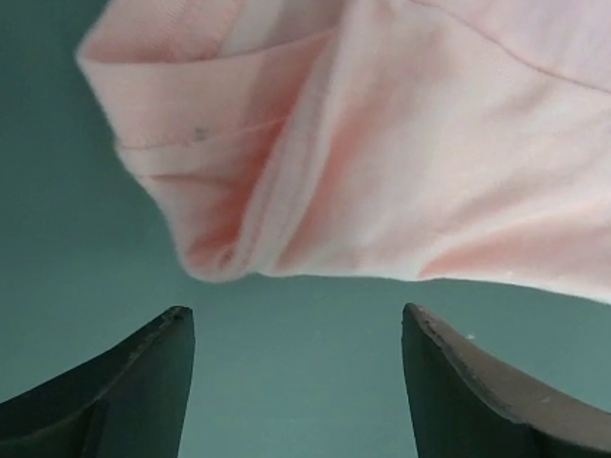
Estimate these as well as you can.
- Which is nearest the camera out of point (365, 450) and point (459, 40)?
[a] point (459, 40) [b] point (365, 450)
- a
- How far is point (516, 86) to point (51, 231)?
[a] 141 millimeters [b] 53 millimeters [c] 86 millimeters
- a
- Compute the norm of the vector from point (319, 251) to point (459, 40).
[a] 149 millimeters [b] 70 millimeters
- b
